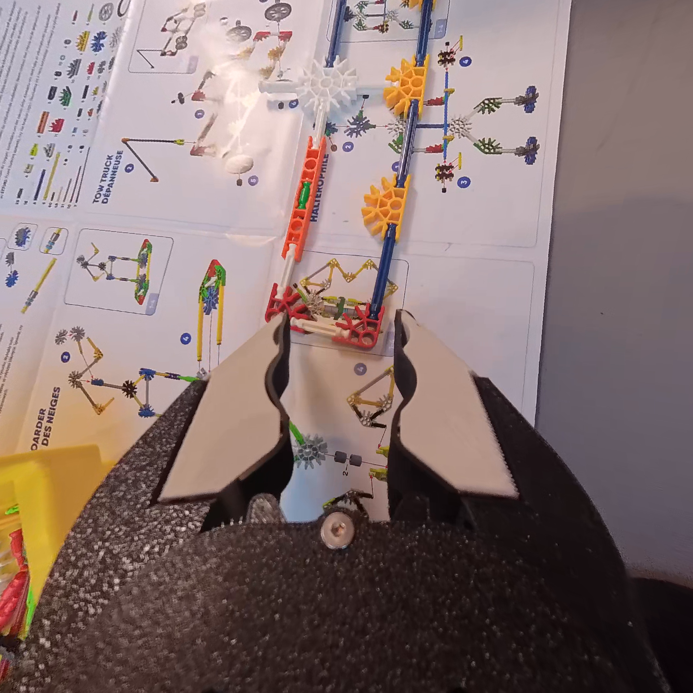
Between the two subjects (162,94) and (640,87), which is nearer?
(640,87)

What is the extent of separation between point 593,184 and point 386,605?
0.670 ft

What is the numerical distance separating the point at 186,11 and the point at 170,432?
0.300 m

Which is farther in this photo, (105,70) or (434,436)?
(105,70)

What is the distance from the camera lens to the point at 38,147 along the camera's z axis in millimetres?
209

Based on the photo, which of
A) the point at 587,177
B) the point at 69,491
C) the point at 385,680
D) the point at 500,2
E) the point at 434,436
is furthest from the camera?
the point at 500,2

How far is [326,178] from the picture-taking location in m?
0.175

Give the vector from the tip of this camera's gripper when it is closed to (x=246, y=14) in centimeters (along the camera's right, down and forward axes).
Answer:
(-6.8, -21.3, 4.6)

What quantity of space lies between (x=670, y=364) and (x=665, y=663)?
121 mm

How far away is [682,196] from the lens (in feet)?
0.471

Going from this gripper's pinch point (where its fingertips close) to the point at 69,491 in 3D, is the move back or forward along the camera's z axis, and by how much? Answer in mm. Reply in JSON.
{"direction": "back", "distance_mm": 28}

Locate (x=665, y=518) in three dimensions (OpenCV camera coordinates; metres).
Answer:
(0.139, 0.075, 0.127)

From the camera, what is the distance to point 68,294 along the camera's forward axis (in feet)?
0.617

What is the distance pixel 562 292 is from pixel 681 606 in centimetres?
13.9

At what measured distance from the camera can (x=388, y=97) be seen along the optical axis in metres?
0.170

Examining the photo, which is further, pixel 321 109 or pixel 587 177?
pixel 321 109

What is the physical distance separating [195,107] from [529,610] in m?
0.282

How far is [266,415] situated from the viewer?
0.080 m

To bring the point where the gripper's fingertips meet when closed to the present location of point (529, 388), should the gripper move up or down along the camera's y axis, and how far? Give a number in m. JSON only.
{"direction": "down", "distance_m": 0.035}

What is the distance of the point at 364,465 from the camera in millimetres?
149

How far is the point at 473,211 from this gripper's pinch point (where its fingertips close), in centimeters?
9.2

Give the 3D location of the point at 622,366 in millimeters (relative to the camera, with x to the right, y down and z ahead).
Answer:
(131, 9, 138)

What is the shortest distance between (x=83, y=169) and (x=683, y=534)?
1.286 feet

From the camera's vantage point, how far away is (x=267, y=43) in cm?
19.3

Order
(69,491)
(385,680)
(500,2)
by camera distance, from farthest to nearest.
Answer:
(500,2) → (69,491) → (385,680)

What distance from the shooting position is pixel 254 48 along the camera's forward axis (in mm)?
194

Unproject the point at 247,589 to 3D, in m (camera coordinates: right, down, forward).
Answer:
(-0.015, 0.038, 0.045)
